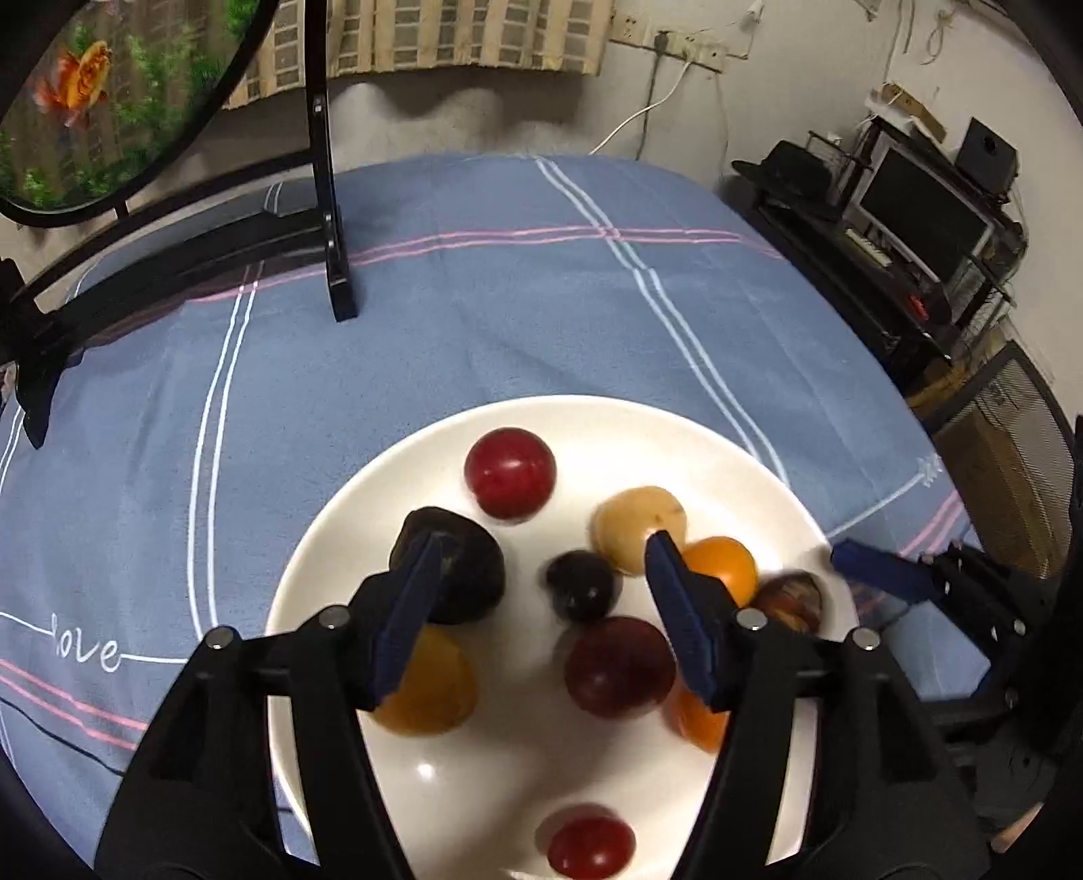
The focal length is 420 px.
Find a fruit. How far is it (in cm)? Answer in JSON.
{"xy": [509, 468], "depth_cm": 15.8}
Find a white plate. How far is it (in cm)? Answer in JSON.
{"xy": [607, 450], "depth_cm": 19.6}
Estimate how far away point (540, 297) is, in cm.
27.3
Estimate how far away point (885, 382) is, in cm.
29.0
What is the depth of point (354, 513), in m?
0.150
